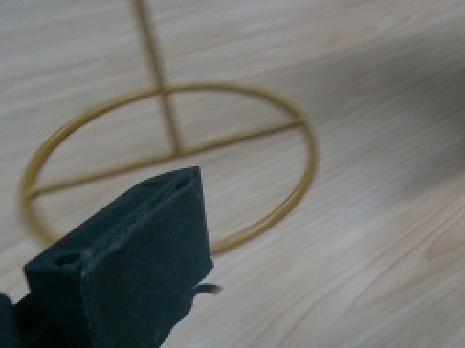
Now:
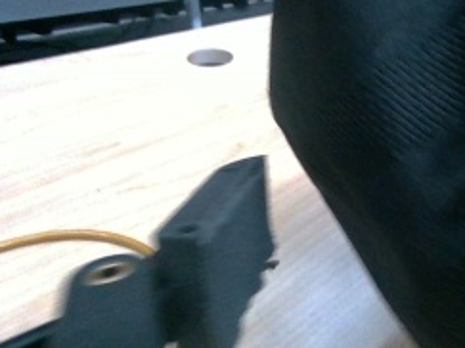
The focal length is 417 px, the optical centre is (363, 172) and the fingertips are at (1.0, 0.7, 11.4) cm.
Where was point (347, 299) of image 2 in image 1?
[448, 138]
